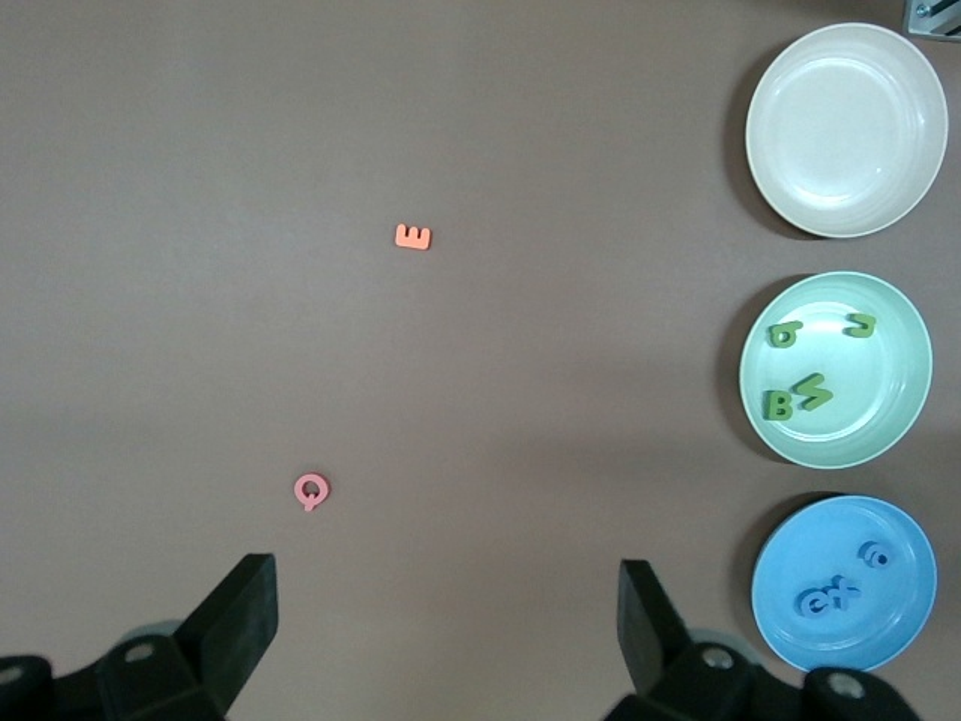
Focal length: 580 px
width of the green plate seen at (886, 370)?
[a] 197 mm
[b] 79 mm
[c] 125 mm
a

What's the distance to the blue plate seen at (886, 609) from the camera position?
[a] 1149 mm
[b] 625 mm
[c] 2110 mm
b

